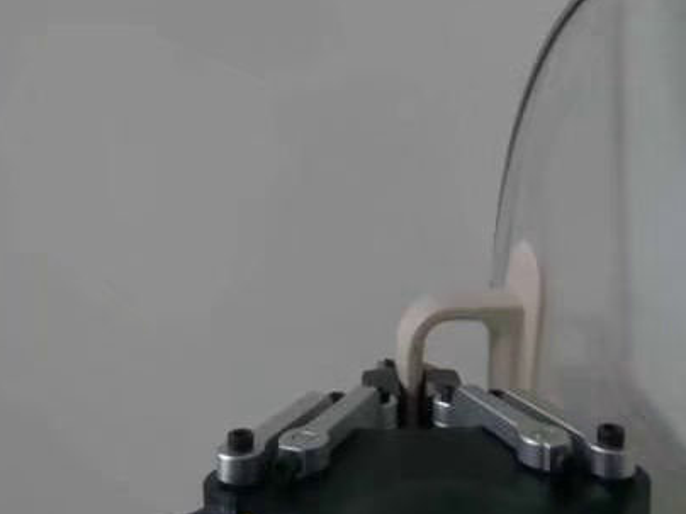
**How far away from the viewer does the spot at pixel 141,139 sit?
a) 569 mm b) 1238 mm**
a

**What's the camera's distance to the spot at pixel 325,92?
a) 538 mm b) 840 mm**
a

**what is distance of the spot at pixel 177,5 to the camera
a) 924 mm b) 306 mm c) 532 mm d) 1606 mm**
c

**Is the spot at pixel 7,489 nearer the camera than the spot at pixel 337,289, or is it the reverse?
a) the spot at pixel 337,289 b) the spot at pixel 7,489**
a

